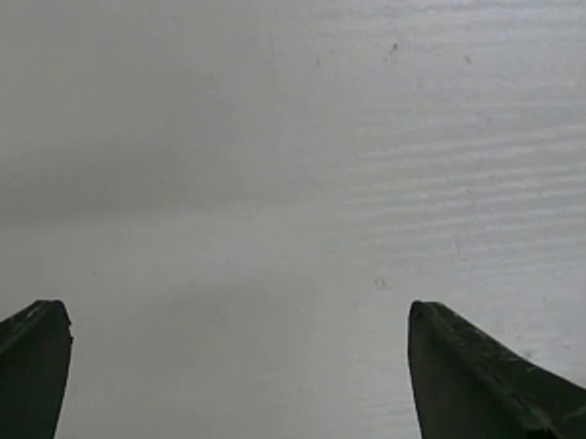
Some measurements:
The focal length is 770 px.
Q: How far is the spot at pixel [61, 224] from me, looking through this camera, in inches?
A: Depth: 9 inches.
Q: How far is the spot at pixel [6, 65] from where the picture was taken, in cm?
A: 21 centimetres or so.
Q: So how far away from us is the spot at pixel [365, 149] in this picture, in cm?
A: 22 centimetres from the camera.
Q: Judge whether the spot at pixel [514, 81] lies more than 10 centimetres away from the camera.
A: Yes.
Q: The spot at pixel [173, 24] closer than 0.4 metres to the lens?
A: Yes.
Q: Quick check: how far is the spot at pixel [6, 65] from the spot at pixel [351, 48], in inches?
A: I'd say 4 inches.
